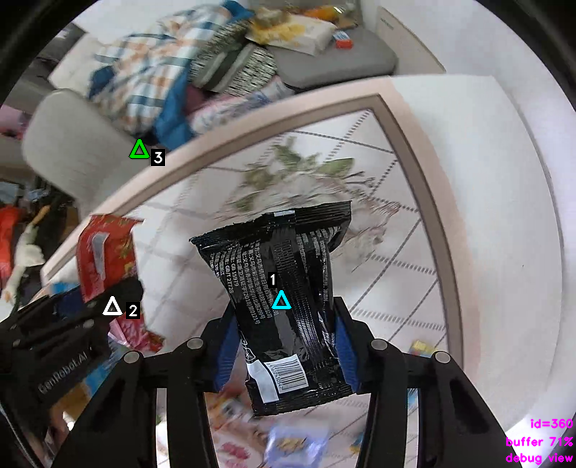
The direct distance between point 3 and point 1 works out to 713 mm.
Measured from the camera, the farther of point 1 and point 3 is point 3.
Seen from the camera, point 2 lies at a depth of 94 mm.
